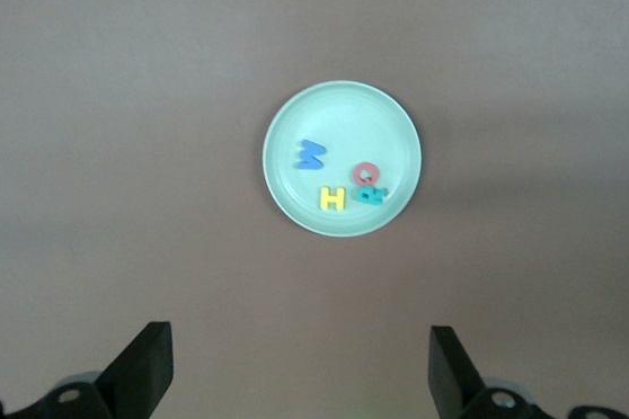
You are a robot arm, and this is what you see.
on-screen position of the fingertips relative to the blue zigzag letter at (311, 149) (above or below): below
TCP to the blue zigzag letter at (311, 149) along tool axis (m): 0.41
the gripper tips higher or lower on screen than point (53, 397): higher
